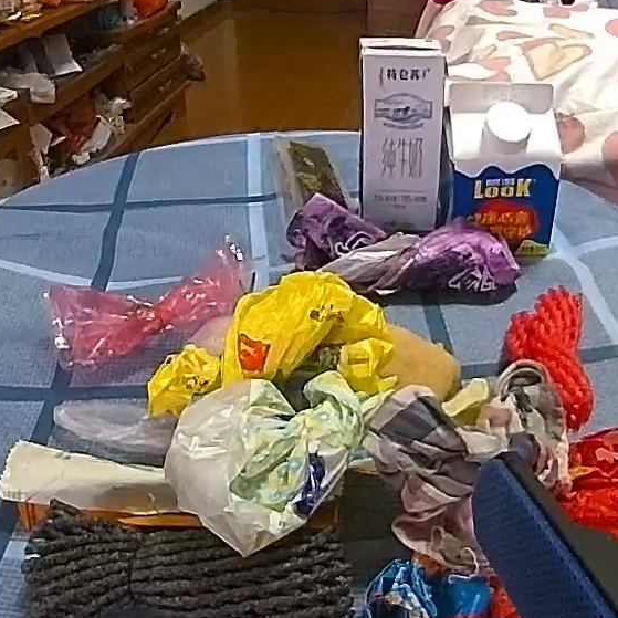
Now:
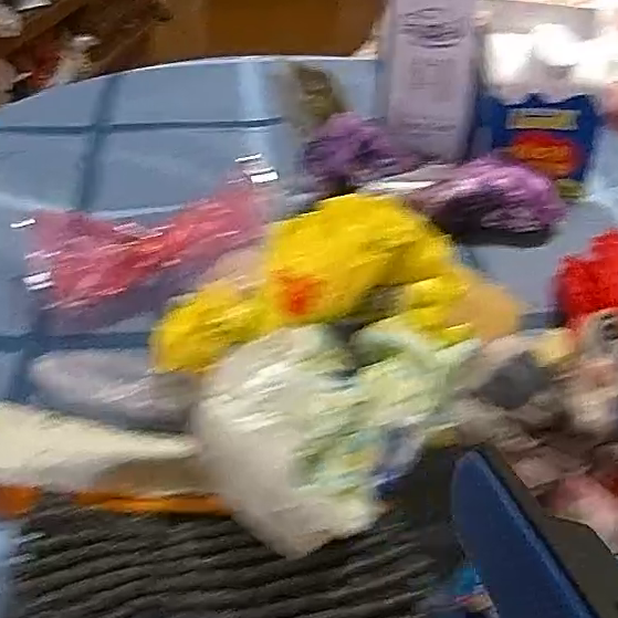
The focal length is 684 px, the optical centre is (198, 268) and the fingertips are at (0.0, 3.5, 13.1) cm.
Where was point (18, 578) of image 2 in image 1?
[27, 572]
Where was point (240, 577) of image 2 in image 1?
[195, 570]
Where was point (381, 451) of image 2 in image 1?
[307, 476]
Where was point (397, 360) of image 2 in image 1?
[324, 406]
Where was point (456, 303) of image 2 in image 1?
[386, 359]
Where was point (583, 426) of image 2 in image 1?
[475, 457]
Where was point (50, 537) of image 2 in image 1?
[51, 541]
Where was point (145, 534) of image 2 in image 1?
[125, 539]
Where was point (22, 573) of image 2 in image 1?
[30, 568]
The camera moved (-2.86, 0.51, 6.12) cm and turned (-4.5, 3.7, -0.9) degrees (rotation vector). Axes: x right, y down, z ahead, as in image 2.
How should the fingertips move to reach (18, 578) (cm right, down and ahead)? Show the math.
In image 1: (27, 572)
Lens distortion: noticeable, but triangulation still works here
Corrected for the turn = (27, 572) rotated by (4.5, -3.7, 0.9) degrees = (-19, 512)
Parallax in y = 512 - 578 = -66 px
Pixels from centre = 512 - 268 = 244 px
Depth = (focal length * move down - pixels from centre * move ahead) / parallax = (684 * 0.51 - 244 * 6.12) / (-66) = (348.84 - 1493.28) / (-66) = -1144.44 / (-66) = 17.3 cm
Right of the camera: about -5.1 cm
Down from the camera: about 8.7 cm
From the fingertips = (right, down, depth) - fingertips = (-5.1, 8.7, 17.3) - (0.0, 3.5, 13.1) = (-5.1, 5.2, 4.2) cm
Would the fingertips close on that exact spot? no
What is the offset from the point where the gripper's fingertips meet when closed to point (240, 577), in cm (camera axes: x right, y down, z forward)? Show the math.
In image 1: (195, 570)
Lens distortion: noticeable, but triangulation still works here
Corrected for the turn = (195, 570) rotated by (4.5, -3.7, 0.9) degrees = (147, 508)
Parallax in x = 147 - 240 = -93 px
Pixels from centre = 147 - 198 = -51 px
Depth = (focal length * move right - pixels from centre * move ahead) / parallax = (684 * (-2.86) - (-51) * 6.12) / (-93) = (-1956.24 - (-312.12)) / (-93) = -1644.12 / (-93) = 17.7 cm
Right of the camera: about 1.2 cm
Down from the camera: about 8.6 cm
From the fingertips = (right, down, depth) - fingertips = (1.2, 8.6, 17.7) - (0.0, 3.5, 13.1) = (1.2, 5.1, 4.6) cm
Would the fingertips close on that exact spot? no
